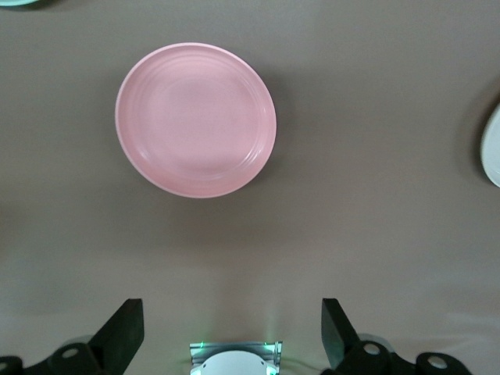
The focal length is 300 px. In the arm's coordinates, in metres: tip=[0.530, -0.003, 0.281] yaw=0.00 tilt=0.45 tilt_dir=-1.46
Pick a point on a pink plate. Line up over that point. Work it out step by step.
Pink plate: pixel (195, 113)
Where the gripper would land: (232, 131)
Offset right in the image ~ -0.046 m
Offset up in the image ~ 0.026 m
Image right, in the arm's axes = (cos(yaw), sin(yaw)) = (cos(0.00), sin(0.00)) = (1.000, 0.000)
Image up, in the arm's axes = (-sin(yaw), cos(yaw)) = (0.000, 1.000)
Move = offset right * image right + offset up * image up = -0.046 * (1.000, 0.000) + 0.026 * (0.000, 1.000) = (-0.046, 0.026) m
New position = tip + move = (0.530, -0.003) + (-0.046, 0.026) = (0.484, 0.023) m
Distance to move = sqrt((-0.046)**2 + 0.026**2) = 0.053 m
Lined up to begin with (within 0.02 m)? 0.053 >= 0.02, so no
